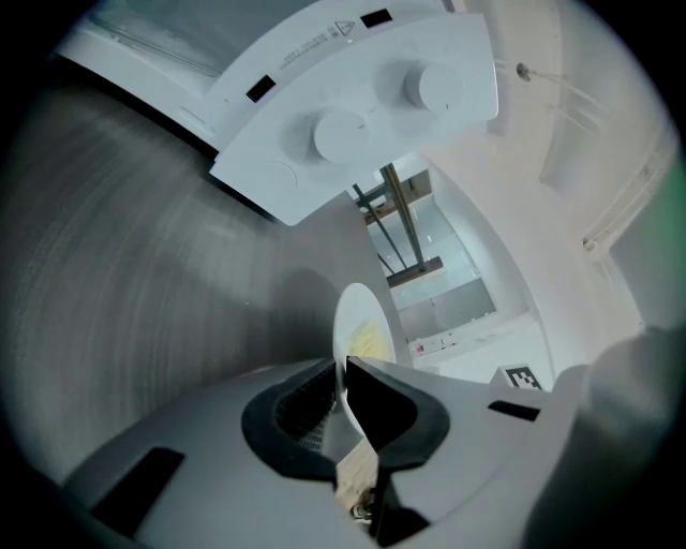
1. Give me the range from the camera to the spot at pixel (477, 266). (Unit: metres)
Around 3.368 metres.
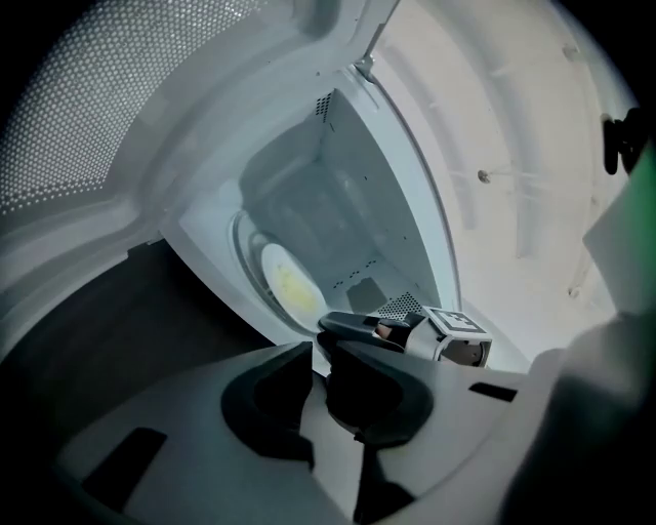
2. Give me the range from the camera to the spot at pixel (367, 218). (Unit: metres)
Around 0.362 metres.
